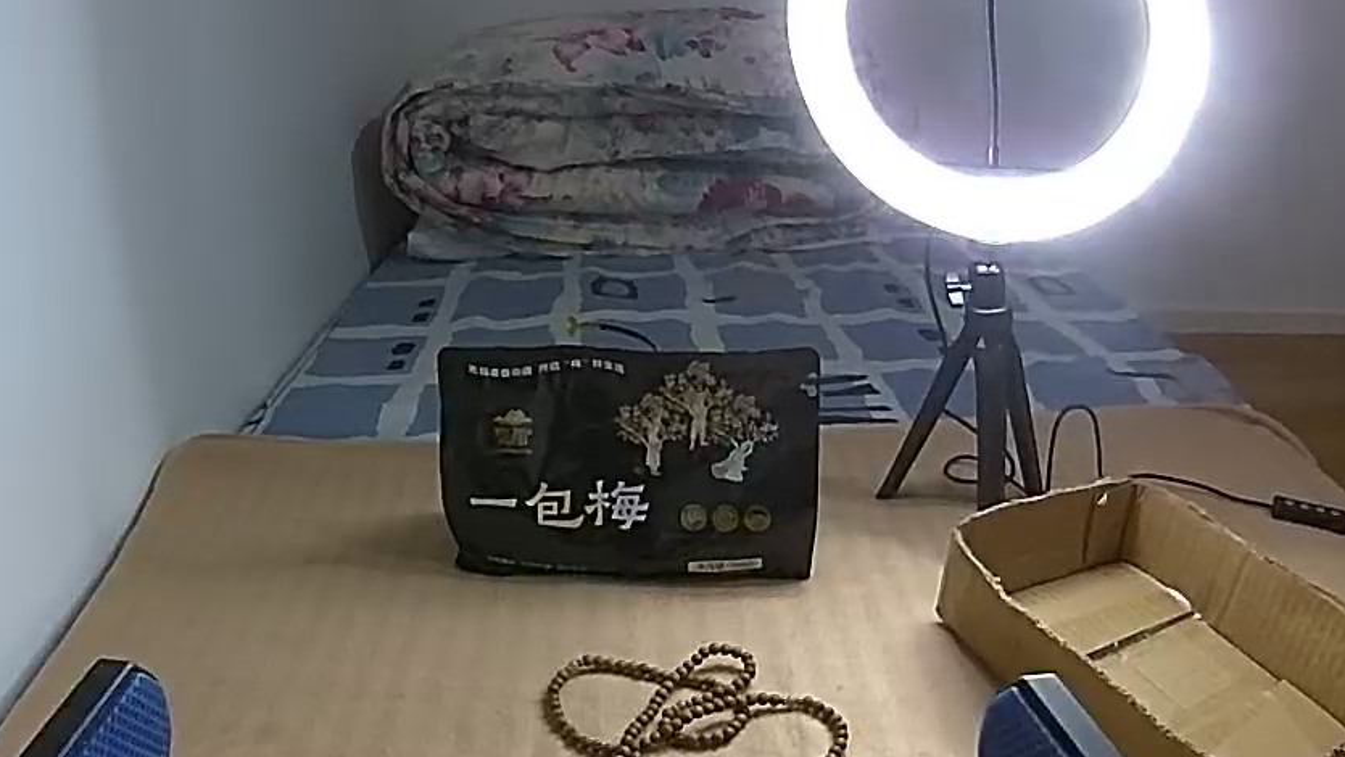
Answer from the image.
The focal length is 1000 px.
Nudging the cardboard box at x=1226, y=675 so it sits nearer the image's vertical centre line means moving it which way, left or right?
Left

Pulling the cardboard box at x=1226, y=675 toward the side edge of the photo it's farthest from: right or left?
Left

